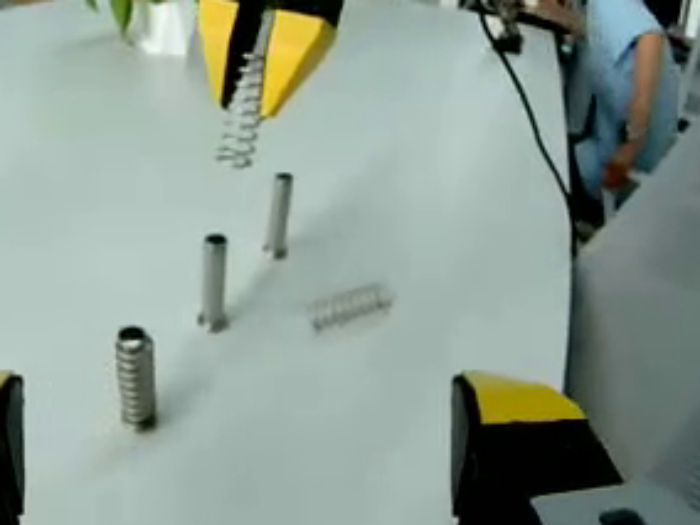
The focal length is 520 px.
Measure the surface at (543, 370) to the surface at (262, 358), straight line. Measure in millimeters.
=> 168 millimetres
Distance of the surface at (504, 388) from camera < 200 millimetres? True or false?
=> True
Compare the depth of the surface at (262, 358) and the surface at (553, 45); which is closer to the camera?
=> The surface at (262, 358)
